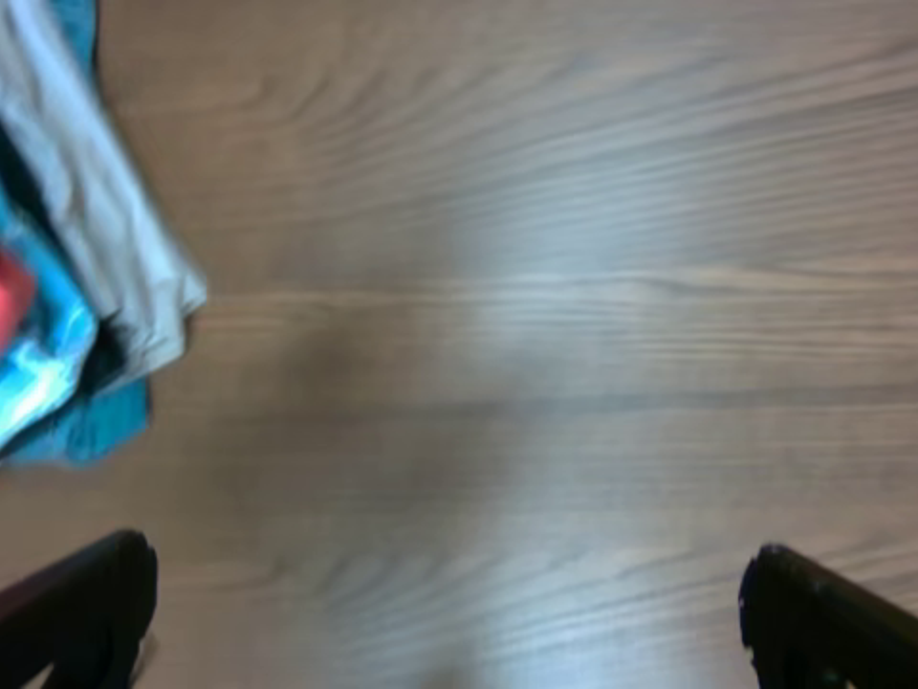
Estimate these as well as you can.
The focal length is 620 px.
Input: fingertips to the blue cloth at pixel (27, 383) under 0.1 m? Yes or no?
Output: no
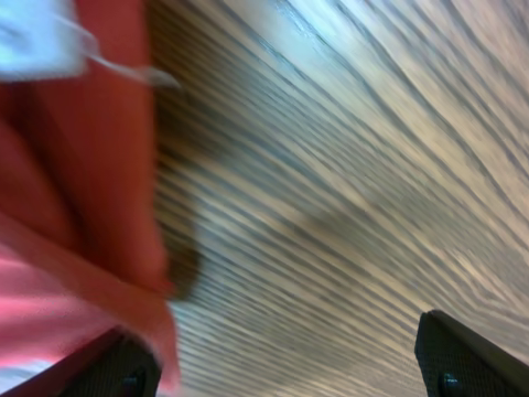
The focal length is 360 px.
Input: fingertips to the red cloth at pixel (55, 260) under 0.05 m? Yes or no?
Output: no
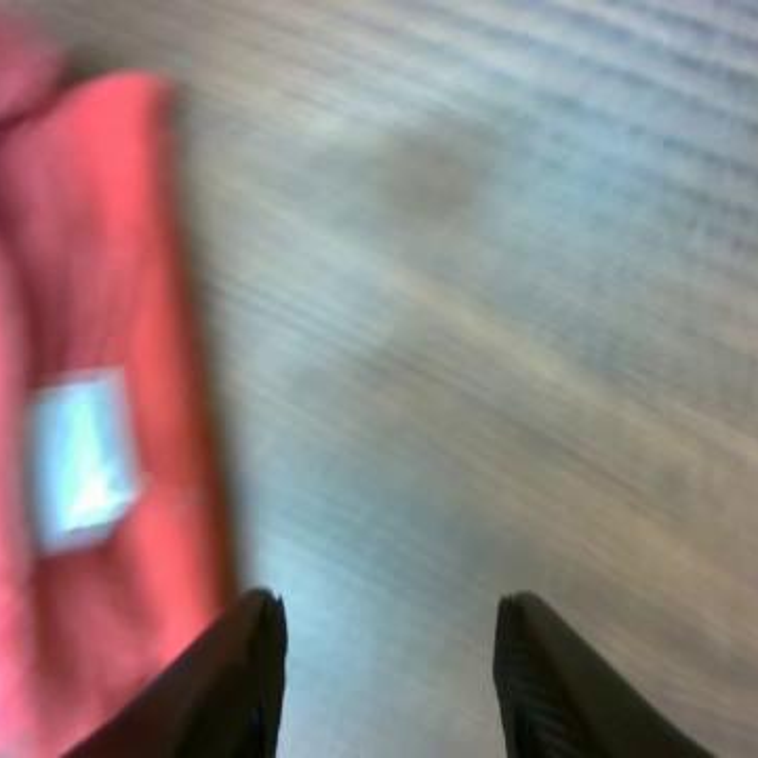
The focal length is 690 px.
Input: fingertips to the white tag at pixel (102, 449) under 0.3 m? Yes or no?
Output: yes
